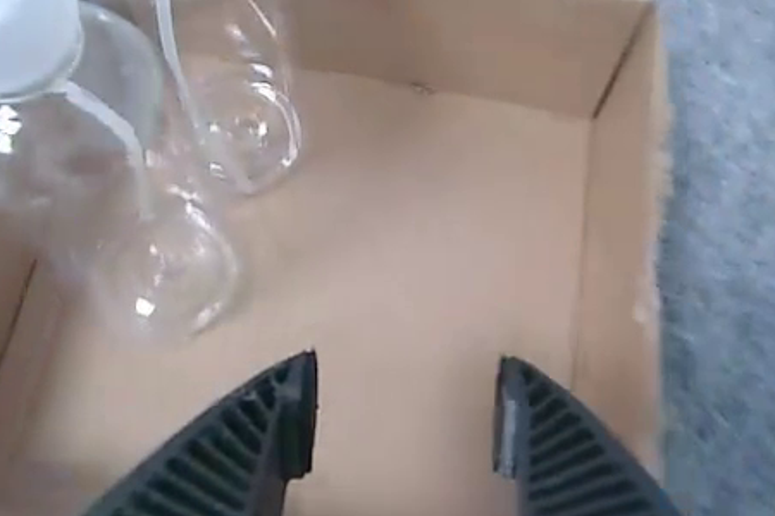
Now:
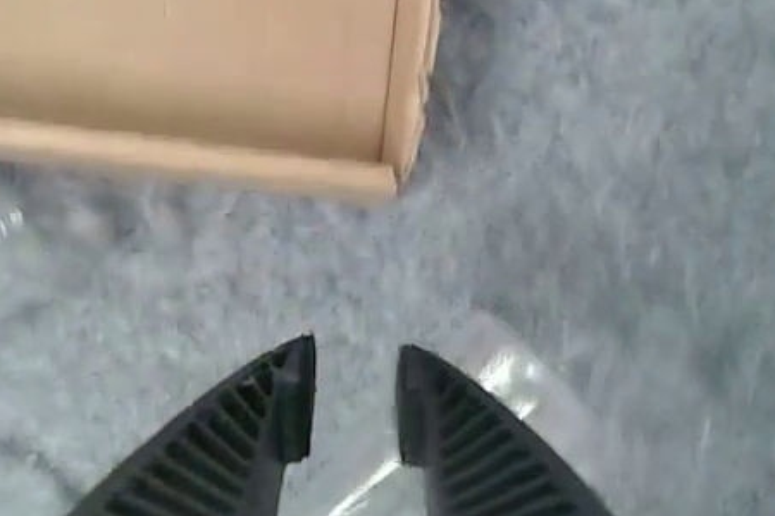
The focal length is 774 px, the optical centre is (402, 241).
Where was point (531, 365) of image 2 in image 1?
out of view
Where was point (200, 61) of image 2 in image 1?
[356, 475]
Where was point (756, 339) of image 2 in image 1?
out of view
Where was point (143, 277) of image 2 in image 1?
out of view
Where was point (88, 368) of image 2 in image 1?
out of view
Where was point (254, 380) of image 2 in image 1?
on the gripper
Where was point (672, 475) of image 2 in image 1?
out of view
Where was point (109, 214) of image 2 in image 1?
out of view
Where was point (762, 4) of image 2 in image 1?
out of view
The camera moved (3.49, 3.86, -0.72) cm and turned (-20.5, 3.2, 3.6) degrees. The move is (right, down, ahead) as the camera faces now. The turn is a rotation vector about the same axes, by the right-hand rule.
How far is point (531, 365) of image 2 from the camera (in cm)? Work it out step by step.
In image 1: out of view, so can't triangulate
Estimated depth: about 22.6 cm
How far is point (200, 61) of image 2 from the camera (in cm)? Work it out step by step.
In image 1: (356, 475)
Lens distortion: small
With the camera's turn undone = (356, 475) rotated by (20.5, -3.2, -3.6) degrees = (321, 195)
Disparity in y = 195 - 61 = 134 px
Pixels from centre = 195 - 241 = -46 px
Depth = (focal length * move down - pixels from centre * move ahead) / disparity = (774 * 3.86 - (-46) * (-0.72)) / 134 = (2987.64 - 33.12) / 134 = 2954.52 / 134 = 22.0 cm
